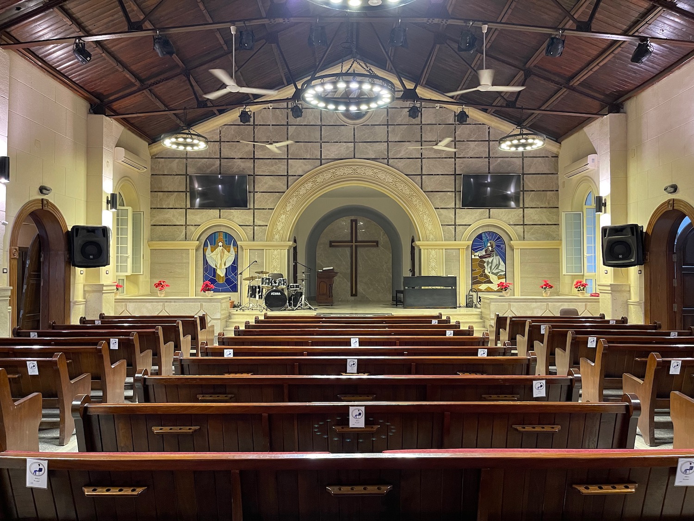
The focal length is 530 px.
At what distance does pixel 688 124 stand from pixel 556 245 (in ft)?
17.9

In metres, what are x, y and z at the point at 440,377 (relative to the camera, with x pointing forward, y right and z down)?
(2.85, 0.50, 0.63)

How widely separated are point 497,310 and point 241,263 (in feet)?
21.2

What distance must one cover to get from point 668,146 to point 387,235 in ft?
33.5

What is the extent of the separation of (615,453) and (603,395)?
3.39 m

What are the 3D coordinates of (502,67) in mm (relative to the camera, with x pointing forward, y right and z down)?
(10898, 3186, -3960)

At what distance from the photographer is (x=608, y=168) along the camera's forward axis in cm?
1053

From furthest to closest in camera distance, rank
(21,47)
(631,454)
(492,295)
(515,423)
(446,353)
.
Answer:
(492,295) → (21,47) → (446,353) → (515,423) → (631,454)

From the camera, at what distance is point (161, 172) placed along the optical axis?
13703mm

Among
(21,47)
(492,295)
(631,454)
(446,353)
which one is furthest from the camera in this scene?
(492,295)

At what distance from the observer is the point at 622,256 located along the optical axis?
9.81 m

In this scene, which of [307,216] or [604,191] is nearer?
[604,191]

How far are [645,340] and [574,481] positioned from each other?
3948 mm

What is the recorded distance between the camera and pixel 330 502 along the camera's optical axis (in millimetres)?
1546

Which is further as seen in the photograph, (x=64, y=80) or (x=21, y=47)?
(x=64, y=80)

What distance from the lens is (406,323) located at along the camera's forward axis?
23.4 ft

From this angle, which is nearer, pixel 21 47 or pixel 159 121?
pixel 21 47

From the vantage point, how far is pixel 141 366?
4762 millimetres

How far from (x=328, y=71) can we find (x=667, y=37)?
8038 mm

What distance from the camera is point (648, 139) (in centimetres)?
961

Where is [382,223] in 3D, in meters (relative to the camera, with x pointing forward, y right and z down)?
(17.97, 1.20, -1.25)

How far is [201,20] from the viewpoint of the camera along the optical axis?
30.5 feet

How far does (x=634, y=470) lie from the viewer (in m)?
1.50
